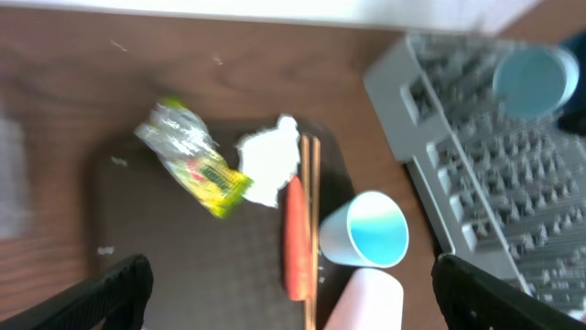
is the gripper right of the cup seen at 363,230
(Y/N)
N
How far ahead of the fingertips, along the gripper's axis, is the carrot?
16.8 cm
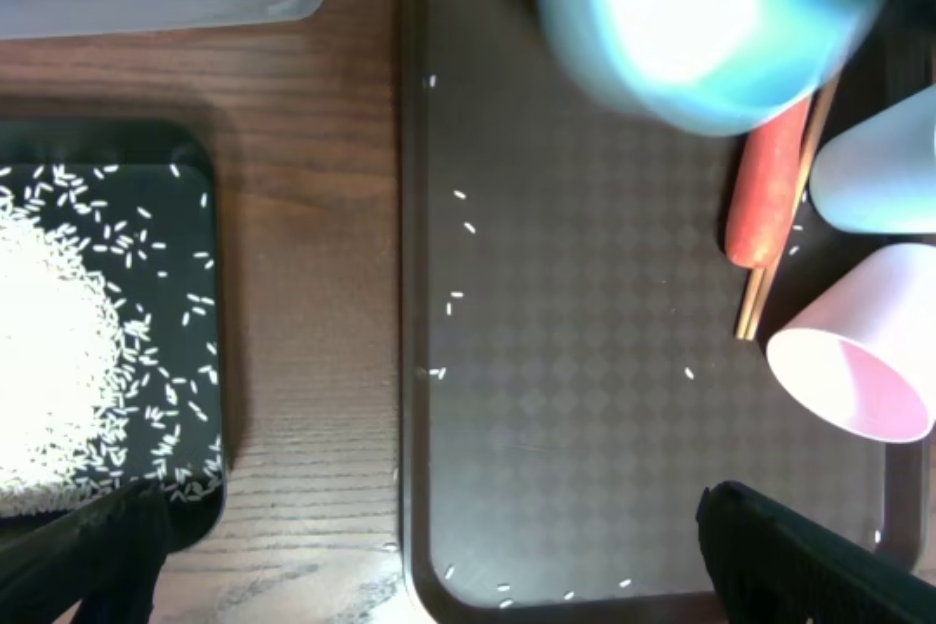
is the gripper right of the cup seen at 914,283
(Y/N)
N
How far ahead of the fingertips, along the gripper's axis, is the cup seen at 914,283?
17.4 cm
